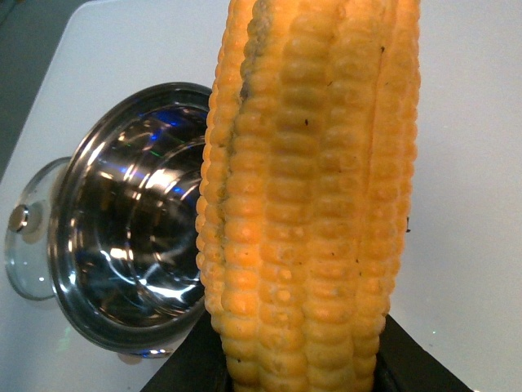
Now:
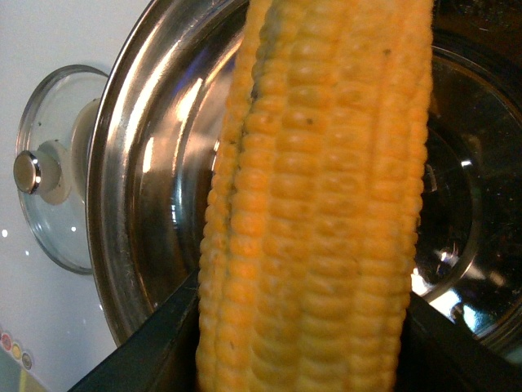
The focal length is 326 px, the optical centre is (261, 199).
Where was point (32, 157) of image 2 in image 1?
[25, 208]
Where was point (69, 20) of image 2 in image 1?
[71, 133]
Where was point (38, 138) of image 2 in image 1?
[33, 199]
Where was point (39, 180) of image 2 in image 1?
[25, 224]
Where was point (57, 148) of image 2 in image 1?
[43, 205]
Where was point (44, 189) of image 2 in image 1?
[26, 230]
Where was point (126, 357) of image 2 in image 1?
on the gripper
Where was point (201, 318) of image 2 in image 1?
on the gripper
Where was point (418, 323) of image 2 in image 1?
on the gripper
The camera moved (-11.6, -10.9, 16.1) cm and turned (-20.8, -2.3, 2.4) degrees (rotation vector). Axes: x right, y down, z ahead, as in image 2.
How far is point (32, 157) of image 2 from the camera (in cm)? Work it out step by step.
Same point in image 1: (25, 208)
Lens distortion: small
Without the rotation = (25, 208) rotated by (20.8, 2.3, -2.4) degrees = (31, 97)
Parallax in y = 97 - 157 = -60 px
Pixels from centre = 97 - 199 = -102 px
Depth = (focal length × move down - pixels from centre × move ahead) / parallax = (326 × (-10.9) - (-102) × 16.1) / (-60) = (-3553.4 - (-1642.2)) / (-60) = -1911.2 / (-60) = 31.9 cm
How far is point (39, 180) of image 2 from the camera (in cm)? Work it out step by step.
Same point in image 1: (25, 224)
Lens distortion: small
Without the rotation = (25, 224) rotated by (20.8, 2.3, -2.4) degrees = (36, 114)
Parallax in y = 114 - 180 = -66 px
Pixels from centre = 114 - 199 = -85 px
Depth = (focal length × move down - pixels from centre × move ahead) / parallax = (326 × (-10.9) - (-85) × 16.1) / (-66) = (-3553.4 - (-1368.5)) / (-66) = -2184.9 / (-66) = 33.1 cm
